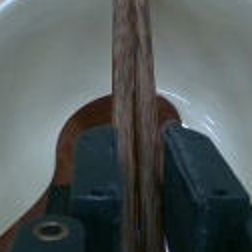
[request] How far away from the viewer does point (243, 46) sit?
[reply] roughly 156mm
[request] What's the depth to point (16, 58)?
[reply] roughly 150mm
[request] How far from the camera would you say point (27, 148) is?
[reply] roughly 168mm
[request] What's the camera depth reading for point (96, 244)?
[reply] roughly 75mm
